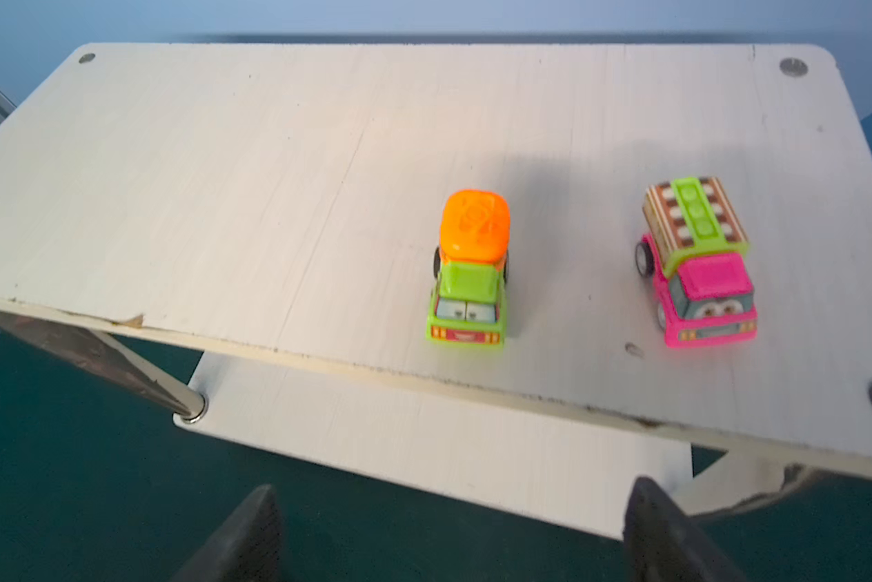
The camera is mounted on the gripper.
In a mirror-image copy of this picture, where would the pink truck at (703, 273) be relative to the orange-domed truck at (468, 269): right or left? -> left
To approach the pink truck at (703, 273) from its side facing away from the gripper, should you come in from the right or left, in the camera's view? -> right
